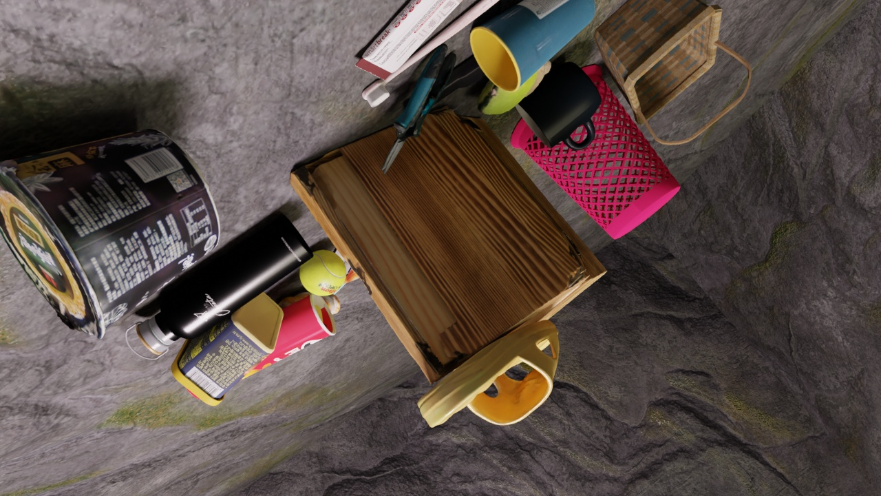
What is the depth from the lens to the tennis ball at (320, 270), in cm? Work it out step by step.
Opposite edges: (299, 272), (347, 272)
Real size across the view ~ 6.9 cm
Size in pixels = 347 - 299 = 48 px
Focal length ~ 630 px
Distance = focal length * real size / size in pixels = 630 * 6.9 / 48 = 90.6 cm
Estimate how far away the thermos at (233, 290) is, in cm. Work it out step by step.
Opposite edges: (140, 340), (298, 231)
Real size across the view ~ 22.4 cm
Size in pixels = sqrt((298 - 140)**2 + (340 - 231)**2) = 192 px
Distance = focal length * real size / size in pixels = 630 * 22.4 / 192 = 73.5 cm
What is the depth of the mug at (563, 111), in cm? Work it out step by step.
Opposite edges: (538, 85), (593, 139)
Real size across the view ~ 10.9 cm
Size in pixels = sqrt((593 - 538)**2 + (139 - 85)**2) = 77 px
Distance = focal length * real size / size in pixels = 630 * 10.9 / 77 = 89.2 cm
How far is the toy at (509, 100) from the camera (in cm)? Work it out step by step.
Opposite edges: (480, 95), (549, 71)
Real size across the view ~ 9.1 cm
Size in pixels = sqrt((549 - 480)**2 + (95 - 71)**2) = 73 px
Distance = focal length * real size / size in pixels = 630 * 9.1 / 73 = 78.5 cm
